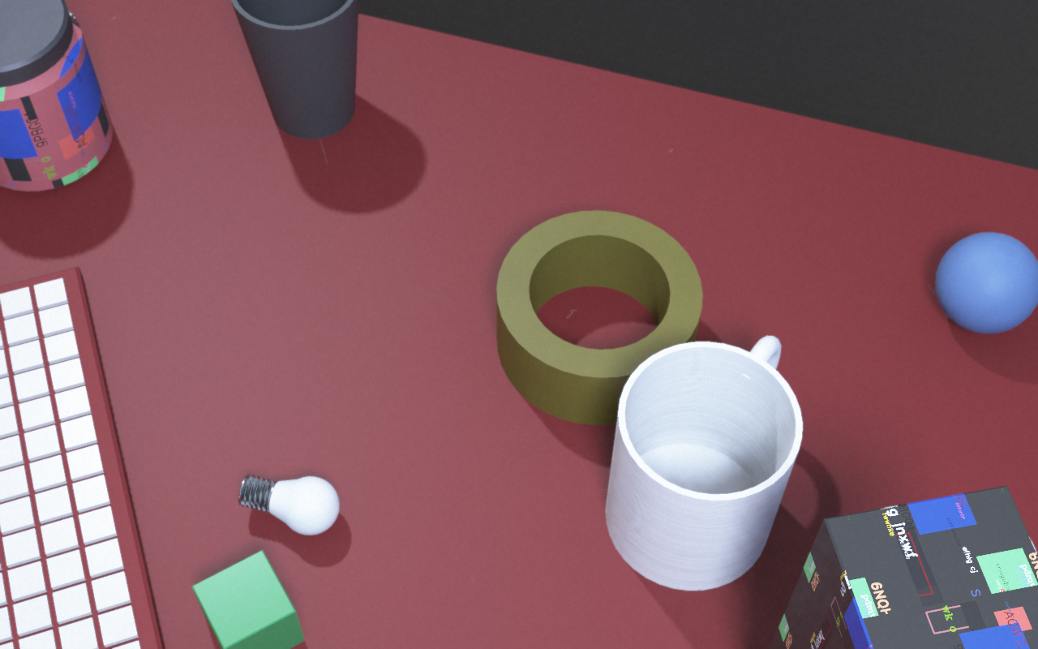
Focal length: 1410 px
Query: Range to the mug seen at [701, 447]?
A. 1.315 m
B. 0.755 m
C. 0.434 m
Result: B.
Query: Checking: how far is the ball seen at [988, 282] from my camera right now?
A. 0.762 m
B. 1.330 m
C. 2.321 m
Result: A.
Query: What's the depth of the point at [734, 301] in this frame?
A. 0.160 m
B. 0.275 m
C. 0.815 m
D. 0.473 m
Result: C.
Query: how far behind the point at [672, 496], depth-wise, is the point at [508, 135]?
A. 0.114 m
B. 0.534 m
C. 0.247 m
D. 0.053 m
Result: C.
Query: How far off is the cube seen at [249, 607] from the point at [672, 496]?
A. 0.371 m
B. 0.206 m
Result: B.
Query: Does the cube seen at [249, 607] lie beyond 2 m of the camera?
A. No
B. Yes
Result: A.
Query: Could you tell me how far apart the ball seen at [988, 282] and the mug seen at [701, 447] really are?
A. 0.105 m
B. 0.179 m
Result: B.
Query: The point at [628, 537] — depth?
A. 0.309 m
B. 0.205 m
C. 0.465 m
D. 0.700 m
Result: D.
